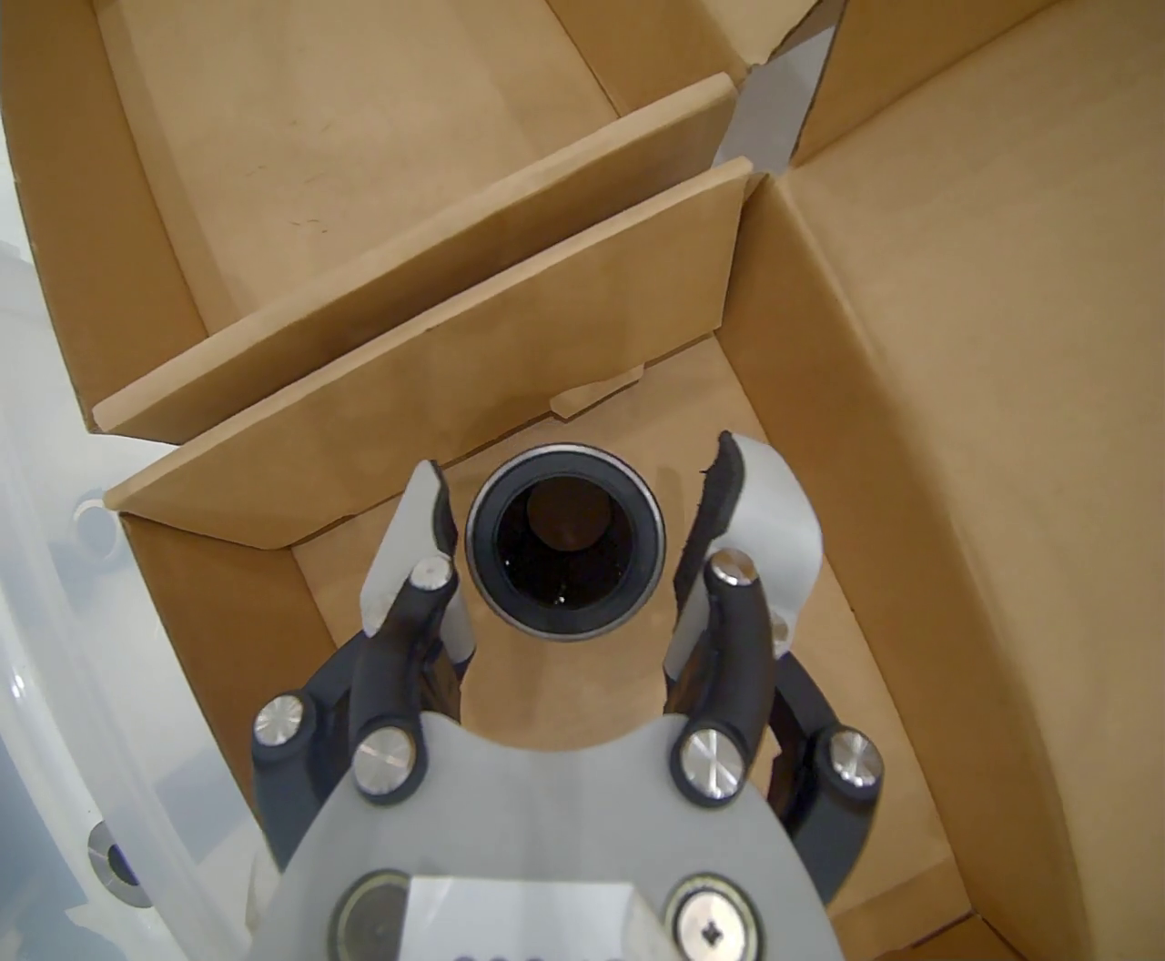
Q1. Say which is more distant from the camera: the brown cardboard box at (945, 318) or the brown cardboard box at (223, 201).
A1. brown cardboard box at (223, 201)

